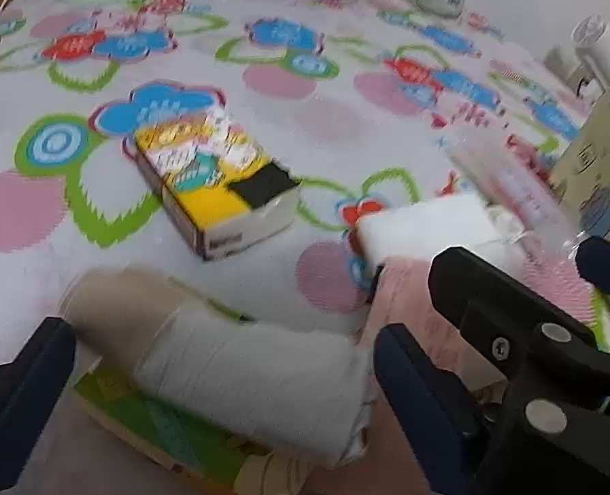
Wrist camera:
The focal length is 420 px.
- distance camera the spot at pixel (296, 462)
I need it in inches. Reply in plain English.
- In camera coordinates, the spot at pixel (296, 462) has a depth of 4.1 inches.
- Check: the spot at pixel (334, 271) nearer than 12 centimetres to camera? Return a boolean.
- false
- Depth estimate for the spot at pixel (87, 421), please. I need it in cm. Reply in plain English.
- Looking through the camera, the spot at pixel (87, 421) is about 12.0 centimetres away.
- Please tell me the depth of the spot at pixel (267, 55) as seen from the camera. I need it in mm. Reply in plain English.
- The camera is separated from the spot at pixel (267, 55) by 316 millimetres.
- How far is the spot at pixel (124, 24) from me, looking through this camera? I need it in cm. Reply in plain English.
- The estimated depth of the spot at pixel (124, 24) from the camera is 32.7 centimetres.
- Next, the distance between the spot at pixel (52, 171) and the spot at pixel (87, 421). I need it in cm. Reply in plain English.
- The distance from the spot at pixel (52, 171) to the spot at pixel (87, 421) is 13.6 centimetres.
